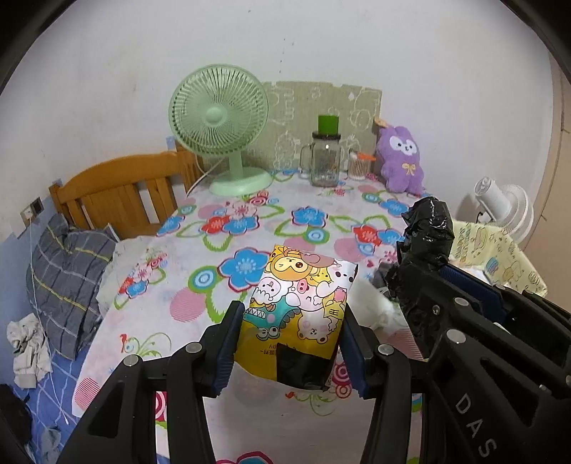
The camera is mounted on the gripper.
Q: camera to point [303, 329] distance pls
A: It's about 9.7 centimeters away.
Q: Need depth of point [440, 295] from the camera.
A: Estimated at 8.5 centimeters.
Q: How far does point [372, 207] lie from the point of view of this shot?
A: That's 47.1 centimeters.
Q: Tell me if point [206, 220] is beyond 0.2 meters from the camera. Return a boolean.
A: true
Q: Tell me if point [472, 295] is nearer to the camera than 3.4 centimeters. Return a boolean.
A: false
